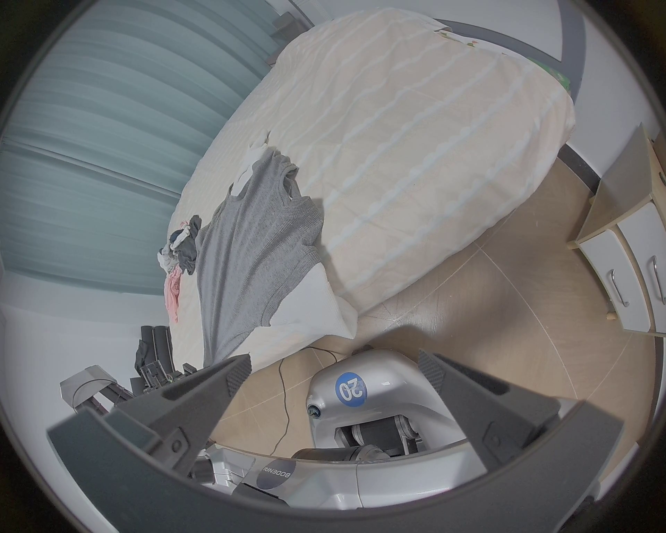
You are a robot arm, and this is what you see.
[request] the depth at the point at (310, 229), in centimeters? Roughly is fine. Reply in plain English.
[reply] Looking through the camera, the point at (310, 229) is about 31 centimeters away.
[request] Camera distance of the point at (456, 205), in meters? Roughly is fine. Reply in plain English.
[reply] The point at (456, 205) lies at roughly 0.22 meters from the camera.
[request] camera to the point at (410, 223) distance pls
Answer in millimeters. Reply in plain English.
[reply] The point at (410, 223) sits 251 millimeters from the camera.
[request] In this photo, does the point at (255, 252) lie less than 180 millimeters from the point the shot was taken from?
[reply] Nope.
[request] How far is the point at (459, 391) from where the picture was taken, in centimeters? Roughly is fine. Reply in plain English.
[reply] The point at (459, 391) appears at a camera distance of 6 centimeters.
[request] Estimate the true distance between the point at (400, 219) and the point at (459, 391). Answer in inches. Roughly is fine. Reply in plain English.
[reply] As the crow flies, the point at (400, 219) to the point at (459, 391) is 9 inches.
